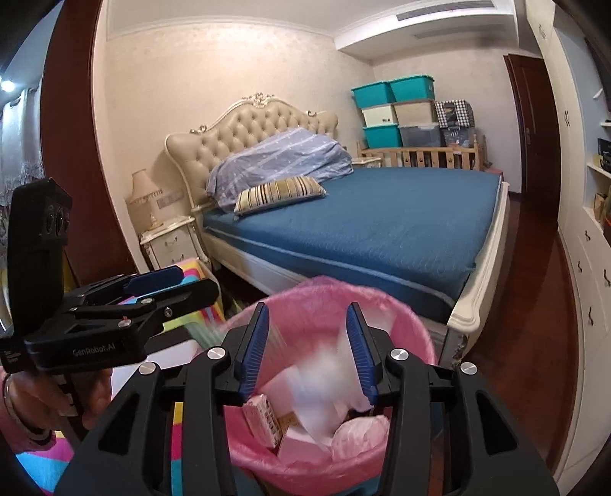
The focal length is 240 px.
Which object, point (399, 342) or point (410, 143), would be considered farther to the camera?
point (410, 143)

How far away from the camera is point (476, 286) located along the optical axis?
0.53 metres

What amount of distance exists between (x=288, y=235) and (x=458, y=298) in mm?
686

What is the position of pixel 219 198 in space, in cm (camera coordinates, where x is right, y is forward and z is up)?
(-64.6, 161.9, 39.4)

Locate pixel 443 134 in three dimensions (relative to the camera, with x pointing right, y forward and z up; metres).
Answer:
(1.672, 2.272, 1.455)

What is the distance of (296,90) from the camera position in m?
2.35

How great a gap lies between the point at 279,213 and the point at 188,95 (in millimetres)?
1639

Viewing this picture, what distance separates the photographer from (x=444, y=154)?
7.678 feet

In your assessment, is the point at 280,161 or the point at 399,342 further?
the point at 280,161

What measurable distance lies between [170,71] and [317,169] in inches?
69.74

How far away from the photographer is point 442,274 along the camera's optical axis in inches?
20.78

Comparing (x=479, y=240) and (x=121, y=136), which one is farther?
(x=121, y=136)

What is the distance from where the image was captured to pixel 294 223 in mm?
1028

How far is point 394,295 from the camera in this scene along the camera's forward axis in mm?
632

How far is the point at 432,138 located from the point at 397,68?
68.81 inches

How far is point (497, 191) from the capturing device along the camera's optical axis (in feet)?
3.37

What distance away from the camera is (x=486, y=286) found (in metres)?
0.53

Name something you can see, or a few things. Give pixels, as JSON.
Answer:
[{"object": "white tissue", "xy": [325, 378]}]
